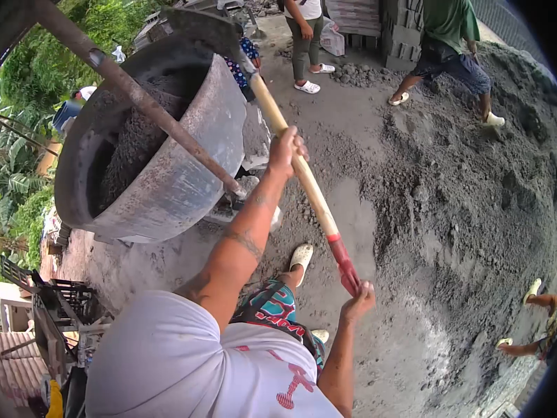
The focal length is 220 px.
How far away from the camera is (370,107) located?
1777 millimetres

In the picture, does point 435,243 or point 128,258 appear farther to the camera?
point 128,258

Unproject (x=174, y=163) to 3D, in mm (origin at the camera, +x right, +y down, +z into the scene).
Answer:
(-376, -170, 713)

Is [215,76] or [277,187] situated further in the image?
[215,76]

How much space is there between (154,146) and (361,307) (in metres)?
0.925

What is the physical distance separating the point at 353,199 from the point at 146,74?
1988 millimetres

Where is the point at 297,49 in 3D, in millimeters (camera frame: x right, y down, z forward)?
(201, -1332, 1442)

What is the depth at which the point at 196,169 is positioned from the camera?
2.738 ft

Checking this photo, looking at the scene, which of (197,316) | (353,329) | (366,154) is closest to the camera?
(197,316)

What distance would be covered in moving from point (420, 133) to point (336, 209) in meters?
1.071

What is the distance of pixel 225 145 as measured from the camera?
0.949 meters

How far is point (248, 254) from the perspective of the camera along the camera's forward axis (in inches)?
15.69

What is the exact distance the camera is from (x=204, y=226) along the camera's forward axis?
1645 millimetres

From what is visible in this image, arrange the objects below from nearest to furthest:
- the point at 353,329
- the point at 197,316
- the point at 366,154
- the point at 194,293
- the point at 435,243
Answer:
the point at 197,316 < the point at 194,293 < the point at 353,329 < the point at 435,243 < the point at 366,154

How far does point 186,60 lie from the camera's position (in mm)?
1243

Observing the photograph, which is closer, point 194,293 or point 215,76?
point 194,293

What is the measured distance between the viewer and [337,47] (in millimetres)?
1979

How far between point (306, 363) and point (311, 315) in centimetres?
112.3

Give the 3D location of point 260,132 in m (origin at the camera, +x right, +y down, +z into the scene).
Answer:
(-0.093, -0.424, 1.136)

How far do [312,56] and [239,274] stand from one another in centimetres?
228.4

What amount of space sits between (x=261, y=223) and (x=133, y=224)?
0.672 meters

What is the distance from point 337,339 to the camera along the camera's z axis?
46.7cm

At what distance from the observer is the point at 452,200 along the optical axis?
117.9 cm
